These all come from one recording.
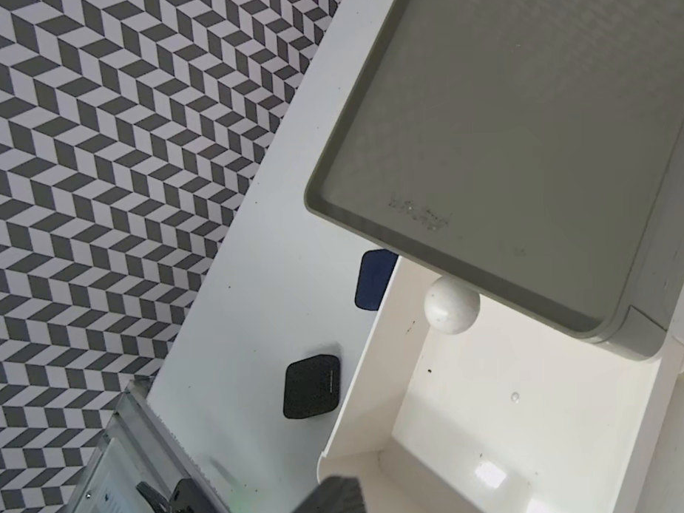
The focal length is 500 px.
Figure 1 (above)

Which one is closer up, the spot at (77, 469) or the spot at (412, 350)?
the spot at (412, 350)
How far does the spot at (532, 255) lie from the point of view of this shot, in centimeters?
18.5 cm
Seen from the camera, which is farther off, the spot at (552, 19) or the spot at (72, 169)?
the spot at (72, 169)
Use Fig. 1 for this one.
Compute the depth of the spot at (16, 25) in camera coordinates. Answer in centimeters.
65.2 cm
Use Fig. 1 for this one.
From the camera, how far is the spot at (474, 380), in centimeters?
34.4 cm
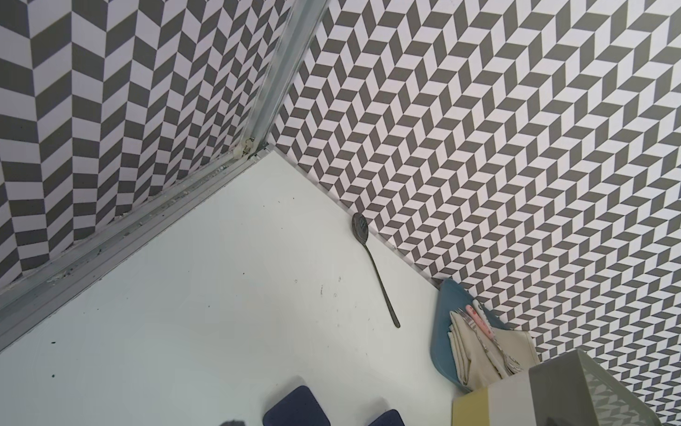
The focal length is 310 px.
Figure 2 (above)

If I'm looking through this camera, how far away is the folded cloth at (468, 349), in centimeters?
51.4 cm
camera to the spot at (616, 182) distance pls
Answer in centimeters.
44.5 cm
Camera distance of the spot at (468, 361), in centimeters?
50.2 cm
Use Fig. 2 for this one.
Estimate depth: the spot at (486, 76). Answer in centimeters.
44.1 cm
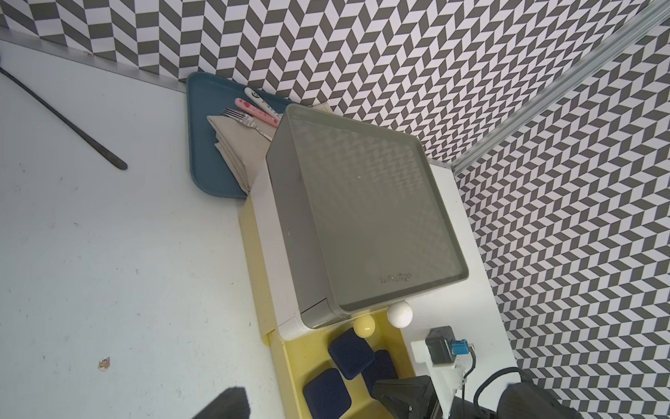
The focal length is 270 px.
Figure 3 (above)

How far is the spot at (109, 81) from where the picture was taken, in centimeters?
43.8 cm
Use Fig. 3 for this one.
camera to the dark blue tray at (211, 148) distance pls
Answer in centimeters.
45.9 cm
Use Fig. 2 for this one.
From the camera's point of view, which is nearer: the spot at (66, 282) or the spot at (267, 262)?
the spot at (66, 282)
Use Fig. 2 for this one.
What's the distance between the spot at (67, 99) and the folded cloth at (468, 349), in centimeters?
57.4 cm
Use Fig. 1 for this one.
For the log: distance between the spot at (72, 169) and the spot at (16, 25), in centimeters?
15.2 cm
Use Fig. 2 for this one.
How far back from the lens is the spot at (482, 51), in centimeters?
43.1 cm
